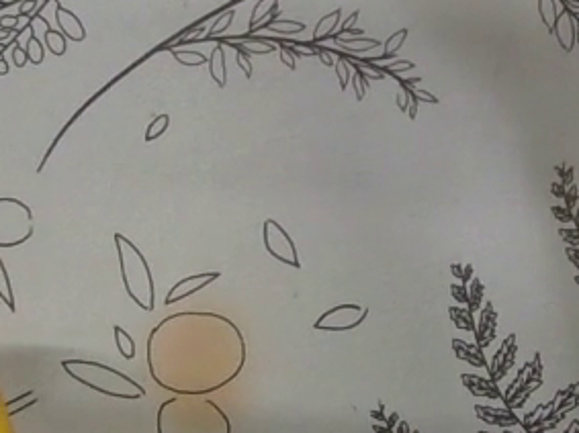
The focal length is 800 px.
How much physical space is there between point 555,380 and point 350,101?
0.045m

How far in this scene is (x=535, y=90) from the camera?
9.8 centimetres

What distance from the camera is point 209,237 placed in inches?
4.21

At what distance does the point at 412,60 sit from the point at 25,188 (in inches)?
2.12

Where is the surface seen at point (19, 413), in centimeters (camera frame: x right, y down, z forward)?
(-3.5, 2.6, 11.4)

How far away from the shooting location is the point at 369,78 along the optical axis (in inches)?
4.00

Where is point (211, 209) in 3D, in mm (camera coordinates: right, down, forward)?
(-10, -1, 107)

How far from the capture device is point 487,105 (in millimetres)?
99

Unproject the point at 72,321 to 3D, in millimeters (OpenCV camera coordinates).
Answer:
(-28, 13, 111)

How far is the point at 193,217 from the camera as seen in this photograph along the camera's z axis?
0.107m

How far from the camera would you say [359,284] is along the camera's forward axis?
0.343 feet

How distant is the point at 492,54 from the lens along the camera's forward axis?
3.88 inches

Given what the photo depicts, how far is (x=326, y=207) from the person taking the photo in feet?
0.341

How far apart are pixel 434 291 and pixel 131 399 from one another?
4.2cm

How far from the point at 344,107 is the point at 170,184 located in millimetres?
25

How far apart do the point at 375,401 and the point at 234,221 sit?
30 mm

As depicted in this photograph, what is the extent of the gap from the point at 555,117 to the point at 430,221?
0.82 inches

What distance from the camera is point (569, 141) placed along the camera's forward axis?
0.322ft
